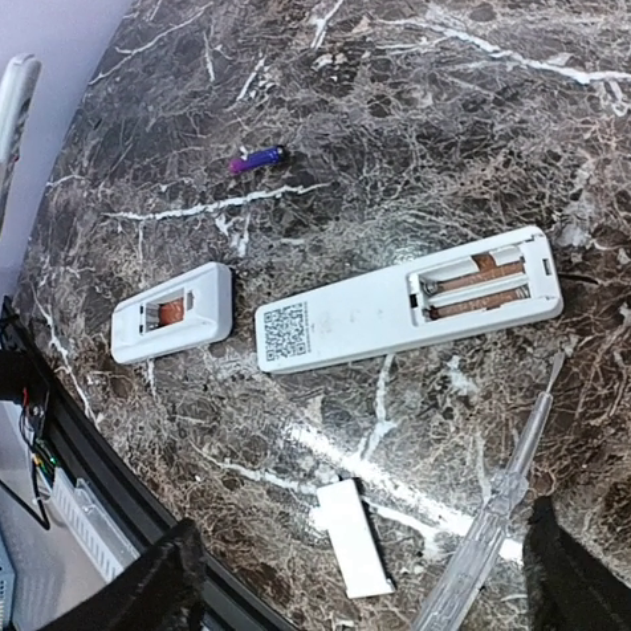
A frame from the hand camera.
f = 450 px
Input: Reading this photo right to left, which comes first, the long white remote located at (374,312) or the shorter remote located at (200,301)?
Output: the long white remote
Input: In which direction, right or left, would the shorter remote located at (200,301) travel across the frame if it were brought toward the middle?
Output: right
